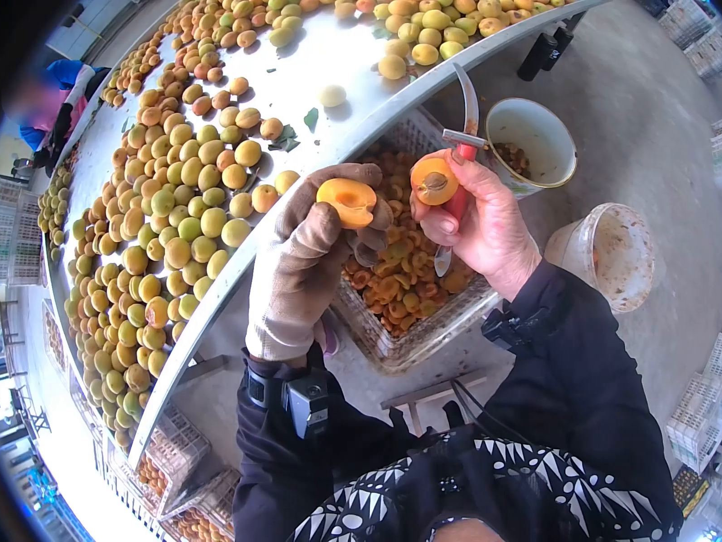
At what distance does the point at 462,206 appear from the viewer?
232 millimetres

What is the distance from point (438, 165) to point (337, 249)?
0.106 metres

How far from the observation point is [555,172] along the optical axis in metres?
0.518

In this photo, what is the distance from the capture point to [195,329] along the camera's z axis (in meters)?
0.311

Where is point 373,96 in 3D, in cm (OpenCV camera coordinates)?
(1.1, -25.6, 34.9)

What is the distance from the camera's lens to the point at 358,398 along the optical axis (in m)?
0.703

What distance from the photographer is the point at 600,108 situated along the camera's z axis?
64.0cm

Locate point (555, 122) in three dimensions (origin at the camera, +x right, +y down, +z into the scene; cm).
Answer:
(42.0, -34.7, 44.4)

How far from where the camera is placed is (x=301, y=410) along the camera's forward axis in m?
0.209

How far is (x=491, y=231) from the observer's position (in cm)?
21.2

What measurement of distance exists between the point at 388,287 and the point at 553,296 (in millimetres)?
439

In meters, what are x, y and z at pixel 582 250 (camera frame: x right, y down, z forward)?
(0.461, -0.053, 0.448)

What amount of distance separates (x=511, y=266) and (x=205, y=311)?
1.133 ft

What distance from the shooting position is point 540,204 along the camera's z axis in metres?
0.652

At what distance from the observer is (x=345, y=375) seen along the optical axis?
0.706m

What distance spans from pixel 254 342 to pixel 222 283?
0.121 m

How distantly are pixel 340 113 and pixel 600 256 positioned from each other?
2.611ft

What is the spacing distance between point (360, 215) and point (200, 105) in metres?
0.431
